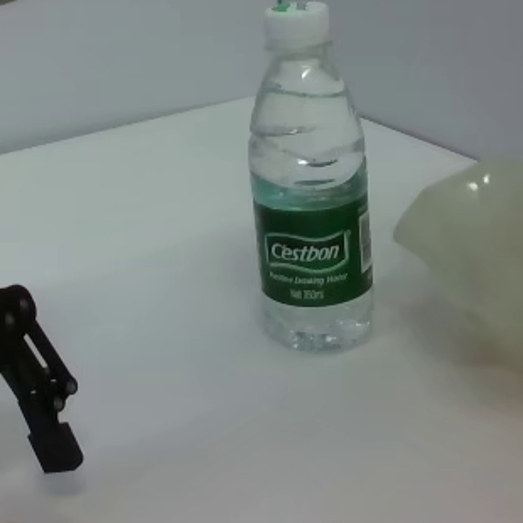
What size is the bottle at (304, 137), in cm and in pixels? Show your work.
Physical size ≈ 18.3 cm
Edge pixels: (293, 4), (324, 351)
Size in pixels = √((324 − 293)² + (351 − 4)²) = 348 px
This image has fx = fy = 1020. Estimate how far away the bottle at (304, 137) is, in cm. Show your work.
Distance = focal length × physical size ÷ size in pixels = 1020 × 18.3 ÷ 348 = 53.6 cm
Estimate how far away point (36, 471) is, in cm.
46.6
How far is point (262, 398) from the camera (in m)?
0.502
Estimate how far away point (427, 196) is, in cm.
57.0
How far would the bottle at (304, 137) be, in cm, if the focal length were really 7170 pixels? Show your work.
Distance = focal length × physical size ÷ size in pixels = 7170 × 18.3 ÷ 348 = 377.0 cm
